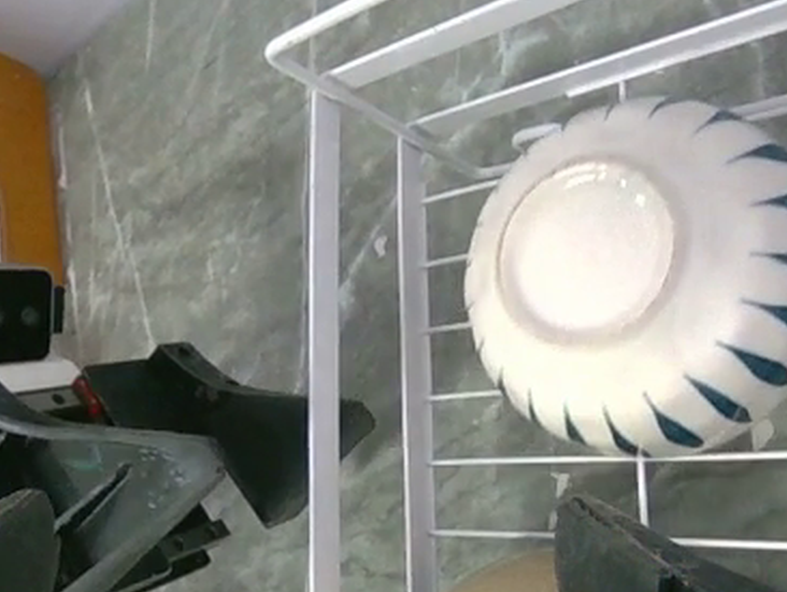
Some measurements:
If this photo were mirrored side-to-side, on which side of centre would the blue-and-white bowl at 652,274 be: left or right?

left

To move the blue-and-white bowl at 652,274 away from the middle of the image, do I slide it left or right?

right

